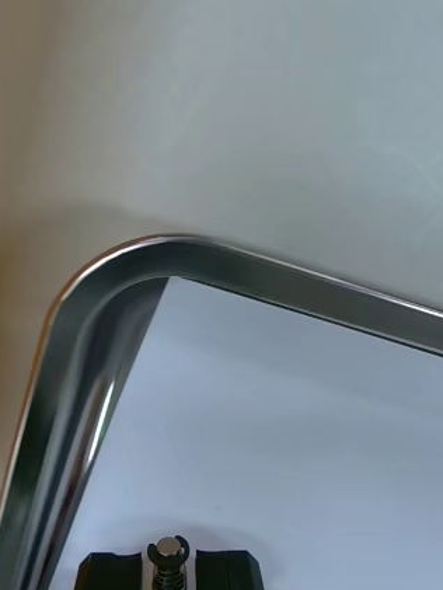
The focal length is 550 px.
[INFO] depth of the point at 41,7: 6.1 in
[INFO] direct distance the point at 96,245–the point at 11,433: 3.1 in
[INFO] est. distance the point at 429,77 to the point at 199,201: 3.2 in
[INFO] true distance the point at 41,7 to the point at 232,302: 4.1 in
